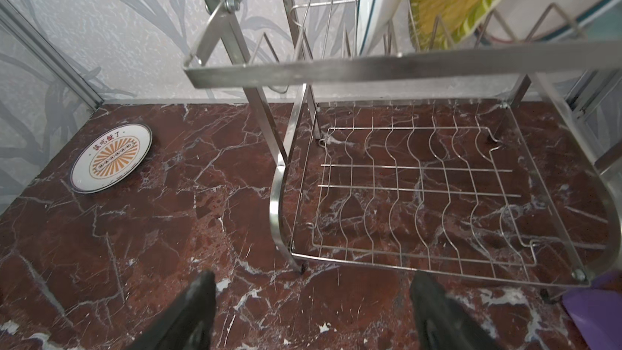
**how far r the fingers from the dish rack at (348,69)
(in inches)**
My estimate: 3.2 in.

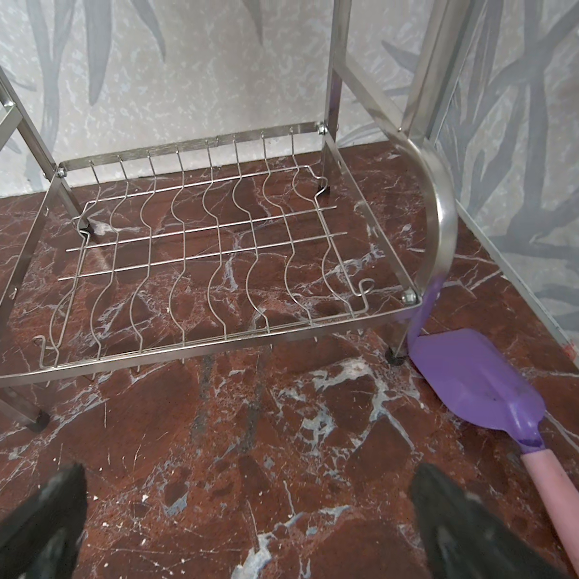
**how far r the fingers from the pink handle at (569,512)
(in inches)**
My estimate: 8.7 in.

